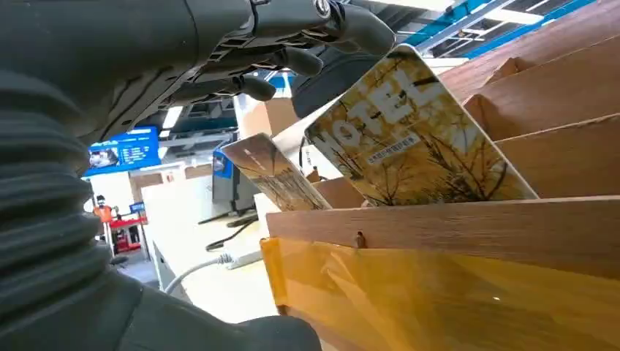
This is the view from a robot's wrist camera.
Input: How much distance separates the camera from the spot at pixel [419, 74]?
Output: Maybe 7.3 centimeters.
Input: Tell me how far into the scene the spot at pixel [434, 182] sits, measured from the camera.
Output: Depth: 9.2 centimeters.
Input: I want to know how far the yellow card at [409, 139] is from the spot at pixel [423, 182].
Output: roughly 1.6 centimeters
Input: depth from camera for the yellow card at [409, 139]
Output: That's 8.7 centimeters.
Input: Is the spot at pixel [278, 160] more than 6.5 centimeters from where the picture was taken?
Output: yes
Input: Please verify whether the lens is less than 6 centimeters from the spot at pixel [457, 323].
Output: no
